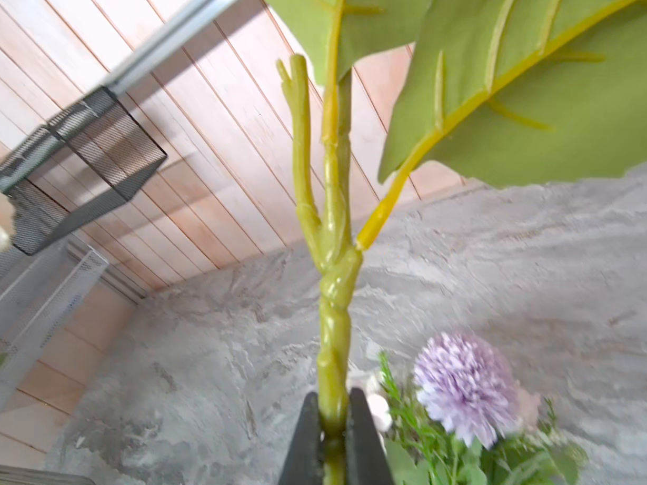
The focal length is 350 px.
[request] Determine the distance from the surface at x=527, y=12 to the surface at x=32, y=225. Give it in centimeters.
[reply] 87.7cm
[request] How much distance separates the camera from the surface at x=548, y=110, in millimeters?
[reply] 77mm
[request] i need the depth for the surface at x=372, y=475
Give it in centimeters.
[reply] 6.8cm
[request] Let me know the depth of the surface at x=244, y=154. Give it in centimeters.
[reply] 60.1cm
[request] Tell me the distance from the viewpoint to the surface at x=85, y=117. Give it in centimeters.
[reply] 47.7cm
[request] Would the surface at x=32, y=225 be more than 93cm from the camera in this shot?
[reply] no
